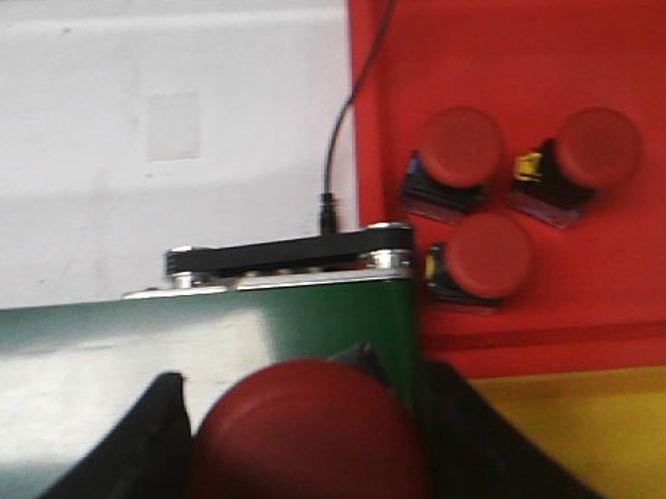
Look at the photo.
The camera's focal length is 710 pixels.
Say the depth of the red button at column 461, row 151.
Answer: The camera is 315 mm from the red button at column 461, row 151.
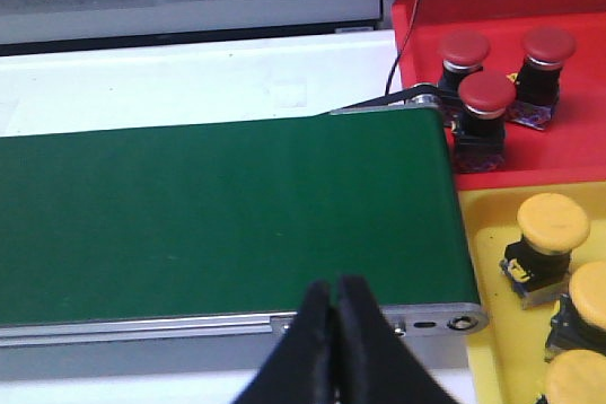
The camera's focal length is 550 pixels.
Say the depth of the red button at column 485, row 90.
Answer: The camera is 378 mm from the red button at column 485, row 90.
